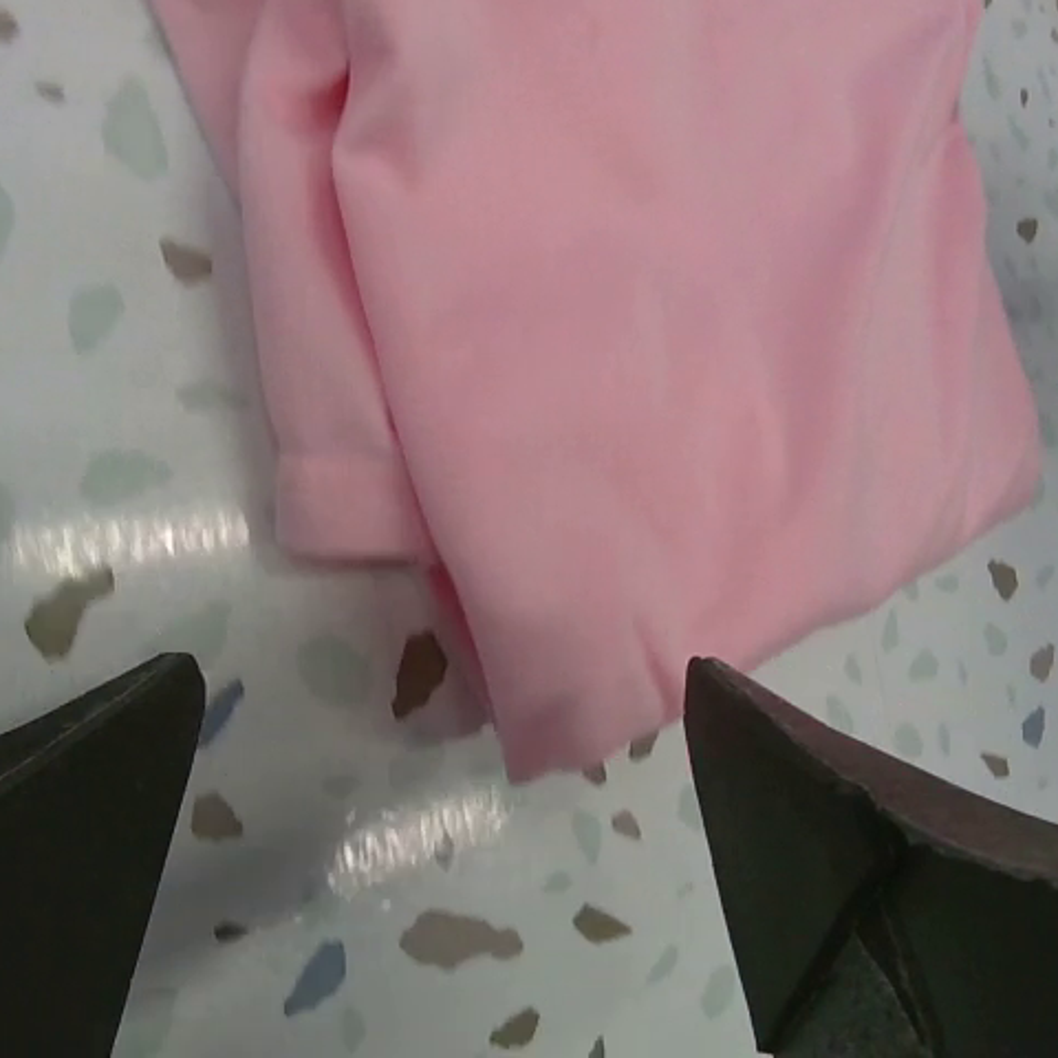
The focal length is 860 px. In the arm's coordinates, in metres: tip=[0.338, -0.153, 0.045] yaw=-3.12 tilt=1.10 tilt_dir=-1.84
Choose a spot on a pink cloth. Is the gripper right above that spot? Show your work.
Pink cloth: at (638, 347)
Where the gripper would land: (349, 680)
Gap right in the picture ~ 0.060 m
Gap up in the picture ~ 0.078 m
Picture right, in the arm's axes = (cos(yaw), sin(yaw)) = (cos(-3.12), sin(-3.12)) = (-1.000, -0.022)
Picture up, in the arm's axes = (-sin(yaw), cos(yaw)) = (0.022, -1.000)
Move = gap right * picture right + gap up * picture up = 0.060 * (-1.000, -0.022) + 0.078 * (0.022, -1.000) = (-0.058, -0.079) m
Target = tip + move = (0.338, -0.153) + (-0.058, -0.079) = (0.280, -0.232) m
Distance to move = sqrt((-0.058)**2 + (-0.079)**2) = 0.098 m
Lined up (within 0.02 m)? 0.098 >= 0.02, so no
